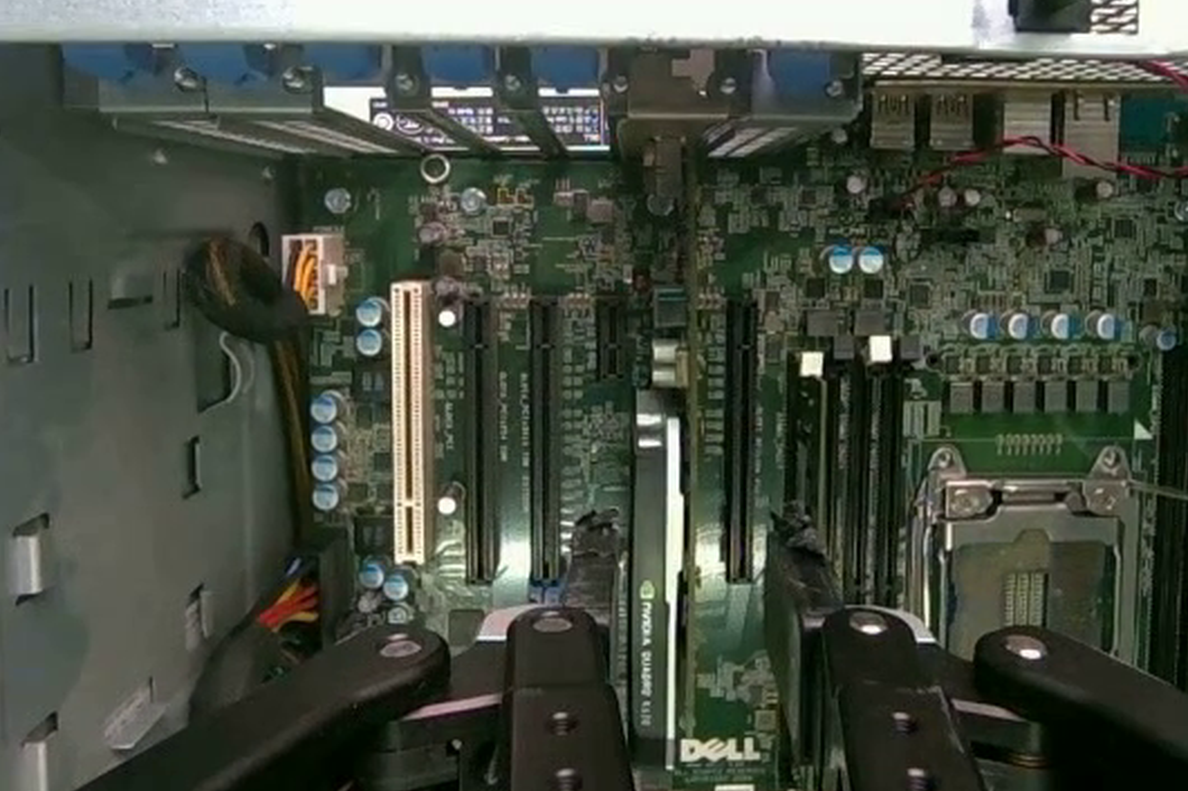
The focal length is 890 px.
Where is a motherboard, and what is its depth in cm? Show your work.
Position in the image: (902, 341)
Opposite edges: (317, 506), (1171, 393)
Size in the image = sqrt((1171 - 317)**2 + (506 - 393)**2) = 861 px
True size ~ 27.6 cm
Depth = focal length * true size / size in the image = 890 * 27.6 / 861 = 28.5 cm
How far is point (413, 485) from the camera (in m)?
0.27
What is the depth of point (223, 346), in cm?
22.6
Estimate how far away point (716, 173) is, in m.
0.28
